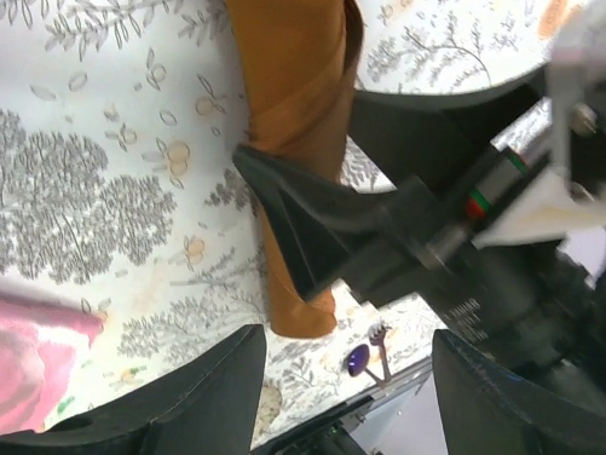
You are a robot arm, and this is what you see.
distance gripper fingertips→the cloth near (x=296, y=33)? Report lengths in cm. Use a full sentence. The straight-line distance between the gripper tips and the cloth near (x=296, y=33) is 11.4 cm.
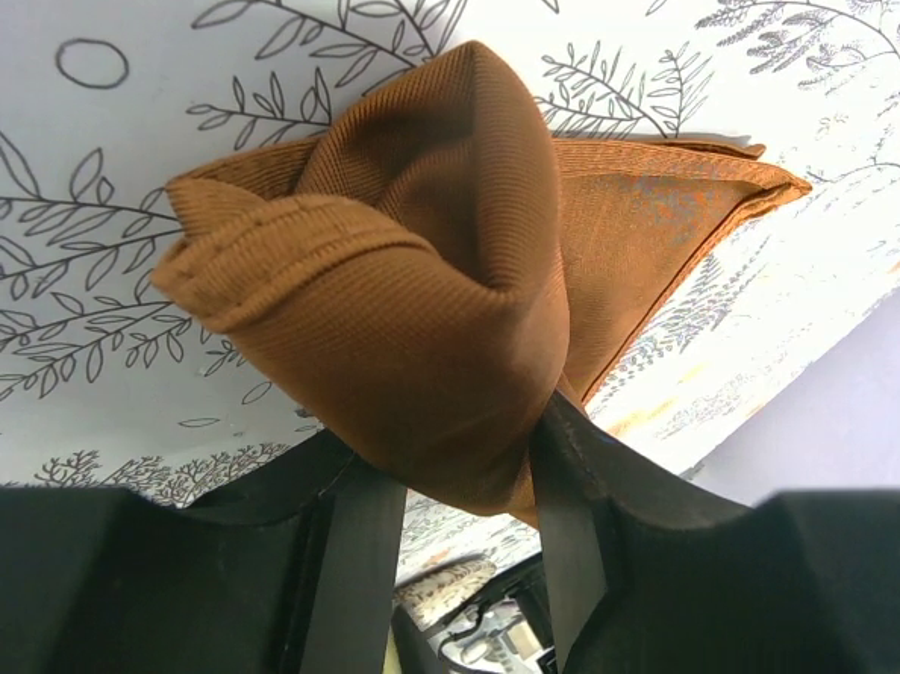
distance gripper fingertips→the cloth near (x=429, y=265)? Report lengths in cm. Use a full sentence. The straight-line distance between the gripper tips and the cloth near (x=429, y=265) is 7.7 cm.
